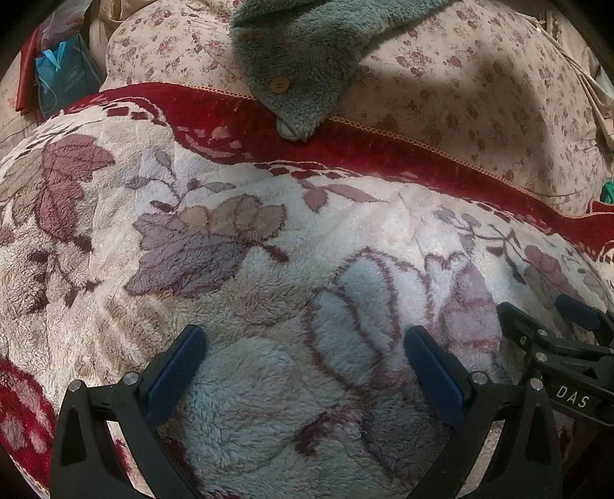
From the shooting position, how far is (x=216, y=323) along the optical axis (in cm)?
10.9

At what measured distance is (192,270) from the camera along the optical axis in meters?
0.134

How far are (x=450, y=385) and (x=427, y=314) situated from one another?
2.11 inches

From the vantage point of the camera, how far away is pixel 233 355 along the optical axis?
0.097 m

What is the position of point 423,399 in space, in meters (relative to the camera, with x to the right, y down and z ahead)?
(0.052, 0.062, 0.081)

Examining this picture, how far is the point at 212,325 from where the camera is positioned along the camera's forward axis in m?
0.108

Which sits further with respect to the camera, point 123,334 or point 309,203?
point 309,203

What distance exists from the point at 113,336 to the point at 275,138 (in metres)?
0.291

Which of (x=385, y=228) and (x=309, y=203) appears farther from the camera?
(x=309, y=203)

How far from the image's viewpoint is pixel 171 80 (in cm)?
27.5

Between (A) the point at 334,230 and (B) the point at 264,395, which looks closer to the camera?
(B) the point at 264,395

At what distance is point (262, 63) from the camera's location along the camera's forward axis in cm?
25.7

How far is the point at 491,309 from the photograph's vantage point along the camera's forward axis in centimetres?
10.8

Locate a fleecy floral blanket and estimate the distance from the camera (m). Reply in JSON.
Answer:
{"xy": [269, 250], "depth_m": 0.146}

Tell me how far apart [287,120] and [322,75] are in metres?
0.086

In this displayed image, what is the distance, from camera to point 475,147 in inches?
11.32

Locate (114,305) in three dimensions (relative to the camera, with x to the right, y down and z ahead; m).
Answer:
(-0.122, 0.031, 0.112)

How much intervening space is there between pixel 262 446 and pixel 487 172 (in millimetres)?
458
